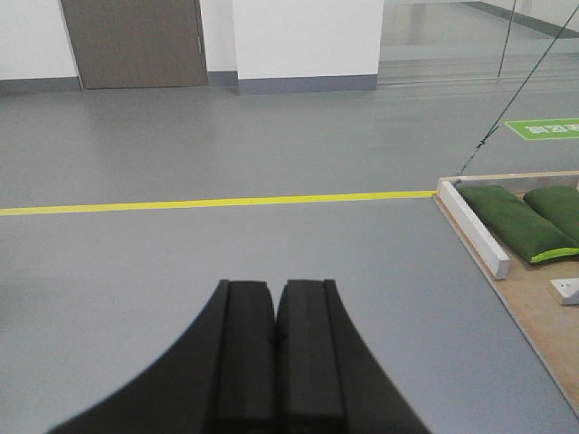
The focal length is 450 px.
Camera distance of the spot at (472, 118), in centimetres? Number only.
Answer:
259.6
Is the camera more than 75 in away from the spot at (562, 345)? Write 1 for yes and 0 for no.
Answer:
0
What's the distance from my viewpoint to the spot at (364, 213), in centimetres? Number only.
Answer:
177.4
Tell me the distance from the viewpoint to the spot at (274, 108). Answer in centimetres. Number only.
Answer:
287.9
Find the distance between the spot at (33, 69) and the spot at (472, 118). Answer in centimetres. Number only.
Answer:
302.1
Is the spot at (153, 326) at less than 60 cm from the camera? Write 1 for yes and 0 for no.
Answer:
0
